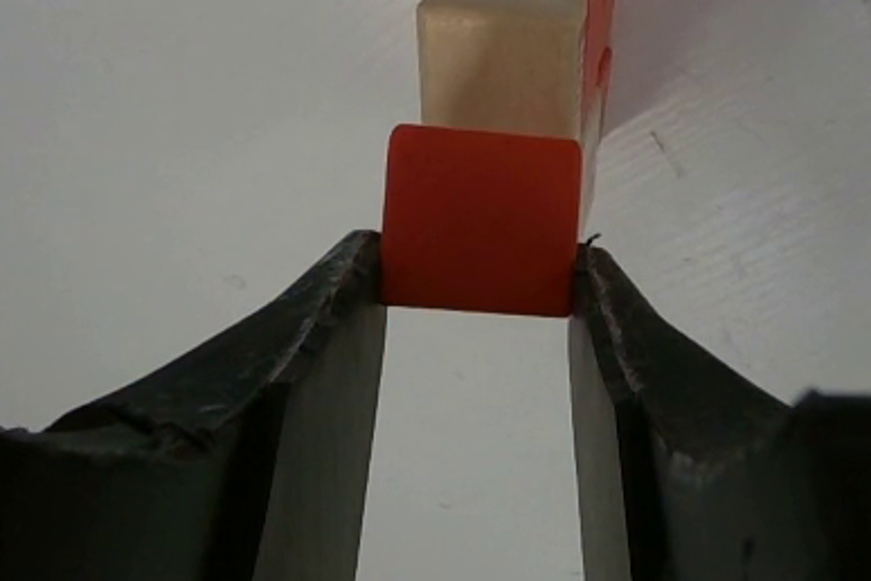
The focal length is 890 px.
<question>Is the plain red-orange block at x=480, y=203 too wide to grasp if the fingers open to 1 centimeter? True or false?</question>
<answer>True.</answer>
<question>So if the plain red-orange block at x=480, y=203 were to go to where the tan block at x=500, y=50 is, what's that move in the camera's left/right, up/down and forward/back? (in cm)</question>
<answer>Right: 0.3 centimeters, up: 2.6 centimeters, forward: 2.3 centimeters.</answer>
